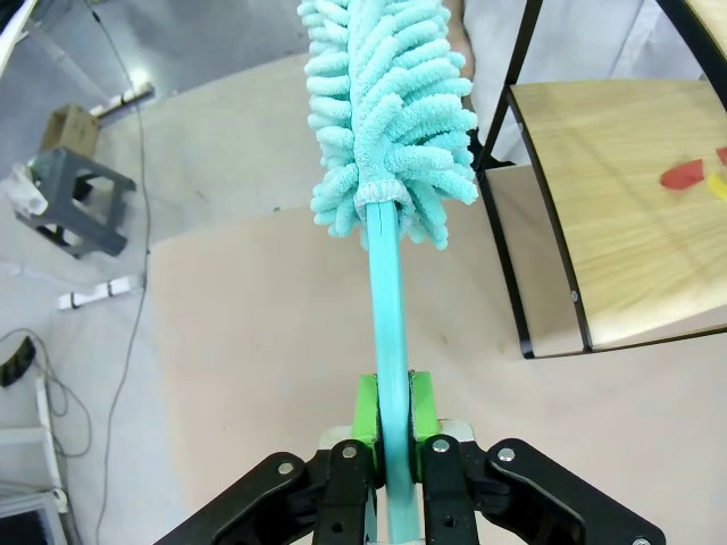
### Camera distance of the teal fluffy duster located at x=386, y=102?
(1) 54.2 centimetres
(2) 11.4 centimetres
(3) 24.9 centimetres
2

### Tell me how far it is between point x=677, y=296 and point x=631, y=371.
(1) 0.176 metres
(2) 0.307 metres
1

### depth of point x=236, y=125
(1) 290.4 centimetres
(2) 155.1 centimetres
2

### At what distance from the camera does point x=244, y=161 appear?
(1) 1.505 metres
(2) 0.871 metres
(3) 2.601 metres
1

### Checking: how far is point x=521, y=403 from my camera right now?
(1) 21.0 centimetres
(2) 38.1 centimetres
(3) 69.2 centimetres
2

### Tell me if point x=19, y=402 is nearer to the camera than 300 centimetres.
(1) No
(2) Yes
2

